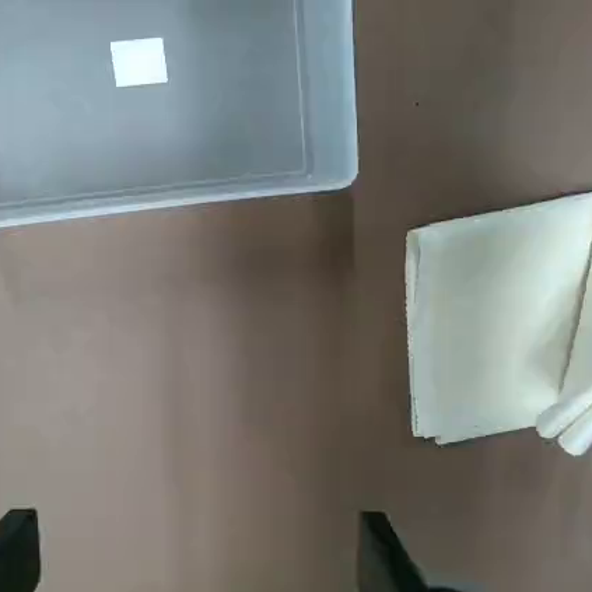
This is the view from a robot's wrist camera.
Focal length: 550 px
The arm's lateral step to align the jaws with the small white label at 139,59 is 7.7 centimetres left.
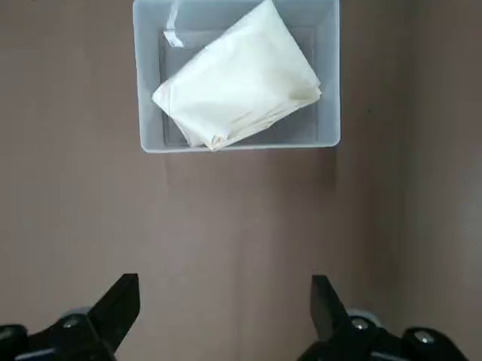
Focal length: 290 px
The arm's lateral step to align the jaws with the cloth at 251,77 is 1.8 centimetres right.
